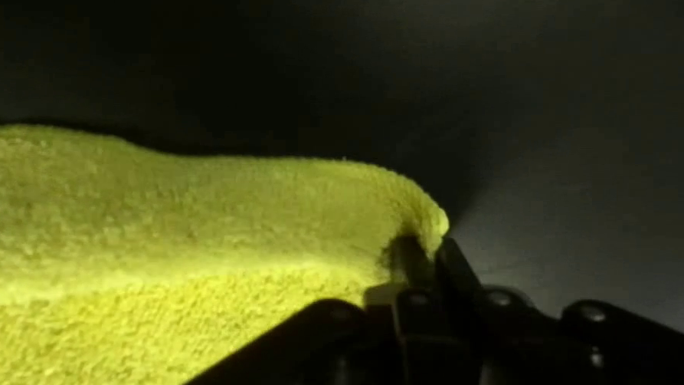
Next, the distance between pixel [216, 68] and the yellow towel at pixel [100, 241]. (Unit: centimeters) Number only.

6

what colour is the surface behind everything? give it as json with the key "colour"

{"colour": "black"}

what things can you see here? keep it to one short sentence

there's a yellow towel, a black gripper and a dark surface.

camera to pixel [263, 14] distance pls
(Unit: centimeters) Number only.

15

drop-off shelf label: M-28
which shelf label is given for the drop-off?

shelf M-28

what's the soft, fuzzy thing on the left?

it looks like a yellow towel or cloth.

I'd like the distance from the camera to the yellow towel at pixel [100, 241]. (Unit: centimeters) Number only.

14

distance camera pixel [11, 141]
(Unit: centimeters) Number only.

15

